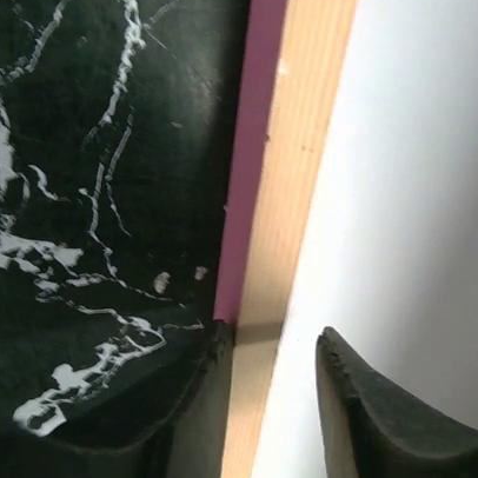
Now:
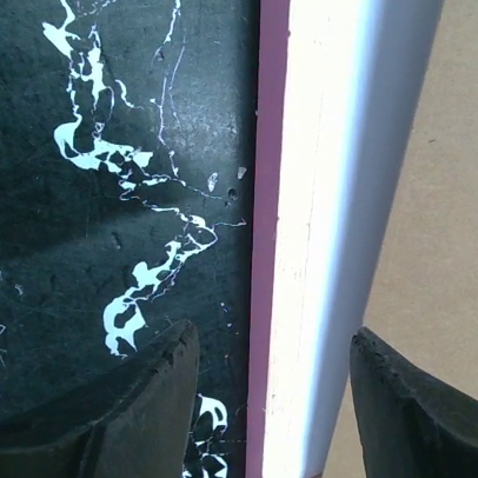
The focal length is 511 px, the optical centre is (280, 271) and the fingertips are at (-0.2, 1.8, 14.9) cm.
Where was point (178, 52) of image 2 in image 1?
[120, 135]
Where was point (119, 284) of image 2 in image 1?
[34, 386]
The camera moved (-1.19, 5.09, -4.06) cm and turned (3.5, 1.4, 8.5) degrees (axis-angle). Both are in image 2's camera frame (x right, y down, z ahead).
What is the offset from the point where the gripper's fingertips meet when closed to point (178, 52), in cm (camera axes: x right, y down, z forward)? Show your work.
Match in image 1: (120, 135)
Lens distortion: small
With the camera's turn undone = (120, 135) rotated by (-3.5, -1.4, -8.5) degrees = (92, 193)
Parallax in y = 193 - 52 = 141 px
Pixels from centre = 193 - 271 = -78 px
Depth = (focal length * move down - pixels from centre * move ahead) / parallax = (511 * 5.09 - (-78) * (-4.06)) / 141 = (2600.99 - 316.68) / 141 = 2284.31 / 141 = 16.2 cm
Right of the camera = (x - centre x) * depth / focal length = (178 - 280) * 16.2 / 511 = -3.2 cm
Down from the camera = (y - centre y) * depth / focal length = (52 - 271) * 16.2 / 511 = -6.9 cm
From the fingertips = (right, down, depth) - fingertips = (-3.2, -6.9, 16.2) - (-0.2, 1.8, 14.9) = (-3.0, -8.7, 1.3) cm
Would closing now pinch that exact spot? no
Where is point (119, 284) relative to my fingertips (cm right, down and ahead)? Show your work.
Match in image 1: (34, 386)
Lens distortion: small
With the camera's turn undone = (34, 386) rotated by (-3.5, -1.4, -8.5) degrees = (37, 458)
Parallax in y = 458 - 284 = 174 px
Pixels from centre = 458 - 271 = 187 px
Depth = (focal length * move down - pixels from centre * move ahead) / parallax = (511 * 5.09 - 187 * (-4.06)) / 174 = (2600.99 - (-759.22)) / 174 = 3360.21 / 174 = 19.3 cm
Right of the camera = (x - centre x) * depth / focal length = (119 - 280) * 19.3 / 511 = -6.1 cm
Down from the camera = (y - centre y) * depth / focal length = (284 - 271) * 19.3 / 511 = 0.5 cm
From the fingertips = (right, down, depth) - fingertips = (-6.1, 0.5, 19.3) - (-0.2, 1.8, 14.9) = (-5.9, -1.3, 4.4) cm
Would closing now pinch that exact spot? no
